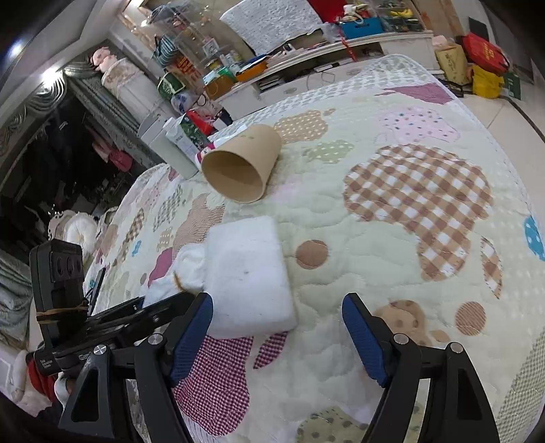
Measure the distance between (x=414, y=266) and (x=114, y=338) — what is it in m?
0.20

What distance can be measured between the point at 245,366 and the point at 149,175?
912 mm

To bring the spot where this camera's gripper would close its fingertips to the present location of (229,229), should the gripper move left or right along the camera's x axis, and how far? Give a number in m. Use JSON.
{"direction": "left", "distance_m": 0.039}

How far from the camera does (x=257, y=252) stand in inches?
6.09

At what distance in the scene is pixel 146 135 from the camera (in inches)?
13.01

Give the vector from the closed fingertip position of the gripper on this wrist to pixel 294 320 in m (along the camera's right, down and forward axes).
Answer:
(0.012, 0.014, 0.000)

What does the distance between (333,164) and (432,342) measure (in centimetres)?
18.2

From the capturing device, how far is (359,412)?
83mm

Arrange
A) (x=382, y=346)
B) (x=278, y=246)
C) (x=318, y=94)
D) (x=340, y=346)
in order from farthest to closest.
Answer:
(x=318, y=94), (x=278, y=246), (x=340, y=346), (x=382, y=346)

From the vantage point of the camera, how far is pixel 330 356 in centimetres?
11.2

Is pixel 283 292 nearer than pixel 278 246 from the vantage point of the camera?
Yes

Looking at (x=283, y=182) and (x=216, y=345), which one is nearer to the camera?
(x=216, y=345)

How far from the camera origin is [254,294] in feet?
0.44

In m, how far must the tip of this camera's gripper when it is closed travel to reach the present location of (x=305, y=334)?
0.03

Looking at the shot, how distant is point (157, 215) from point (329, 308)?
0.42m

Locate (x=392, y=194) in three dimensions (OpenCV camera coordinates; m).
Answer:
(0.095, -0.039, 0.147)

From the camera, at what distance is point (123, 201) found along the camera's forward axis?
673 millimetres

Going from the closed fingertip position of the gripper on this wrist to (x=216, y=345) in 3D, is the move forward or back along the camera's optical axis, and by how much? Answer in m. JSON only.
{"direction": "forward", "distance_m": 0.031}

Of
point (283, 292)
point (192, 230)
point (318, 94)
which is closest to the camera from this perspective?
point (283, 292)

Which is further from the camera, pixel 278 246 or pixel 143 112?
pixel 143 112

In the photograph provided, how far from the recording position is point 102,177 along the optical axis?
8.603ft

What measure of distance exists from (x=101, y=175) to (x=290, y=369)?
408.1cm

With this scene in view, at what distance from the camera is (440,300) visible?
0.09 m

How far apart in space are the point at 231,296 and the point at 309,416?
0.314ft

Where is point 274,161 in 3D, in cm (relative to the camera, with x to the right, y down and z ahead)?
(0.0, -9.5, 23.4)

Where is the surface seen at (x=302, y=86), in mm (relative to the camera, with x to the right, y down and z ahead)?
(223, -1230, 1319)

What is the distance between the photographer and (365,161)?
0.18 metres
